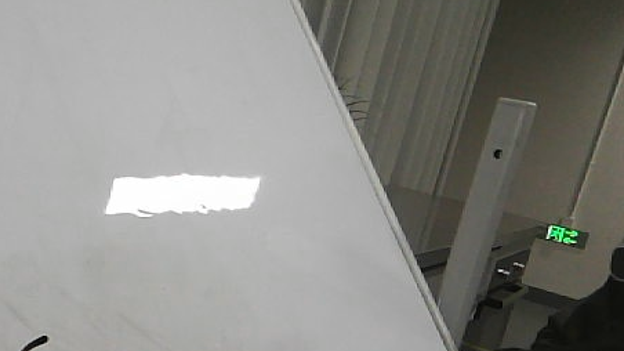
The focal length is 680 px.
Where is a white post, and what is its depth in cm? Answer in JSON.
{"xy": [492, 210], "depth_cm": 73.3}
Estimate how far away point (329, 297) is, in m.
0.60
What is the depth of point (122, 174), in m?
0.46
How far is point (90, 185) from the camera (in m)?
0.43
